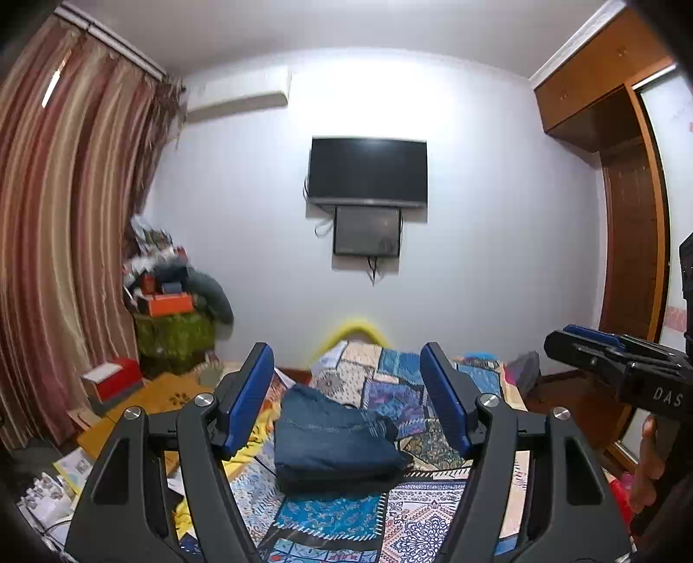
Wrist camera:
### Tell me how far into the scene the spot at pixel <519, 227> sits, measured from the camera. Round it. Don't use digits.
Five feet

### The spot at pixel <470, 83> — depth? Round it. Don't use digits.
Five feet

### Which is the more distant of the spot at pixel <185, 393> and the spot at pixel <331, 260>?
The spot at pixel <331, 260>

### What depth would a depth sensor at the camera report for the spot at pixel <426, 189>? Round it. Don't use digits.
Five feet

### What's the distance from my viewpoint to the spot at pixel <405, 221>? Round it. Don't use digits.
Five feet

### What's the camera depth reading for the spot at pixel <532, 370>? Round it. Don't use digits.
Four feet

